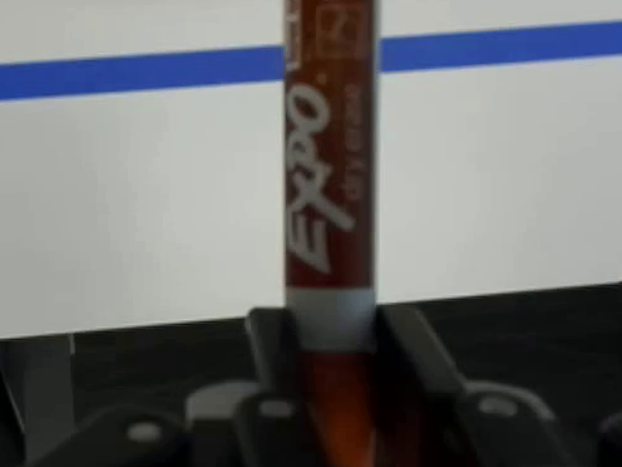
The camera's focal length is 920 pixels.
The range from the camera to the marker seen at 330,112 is 16.5 cm.
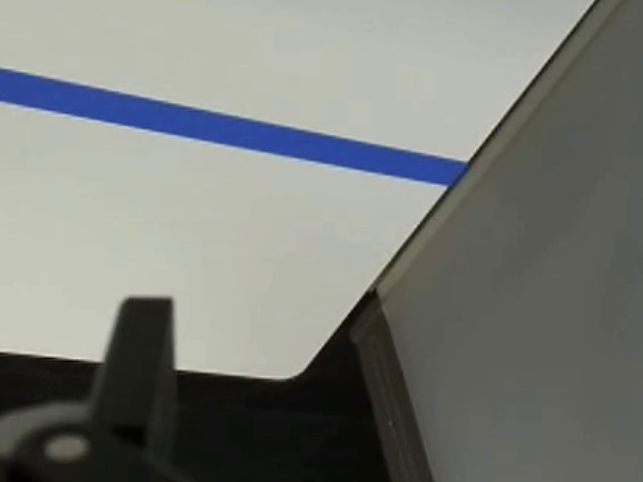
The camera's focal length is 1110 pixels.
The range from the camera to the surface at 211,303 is 76.7 cm.
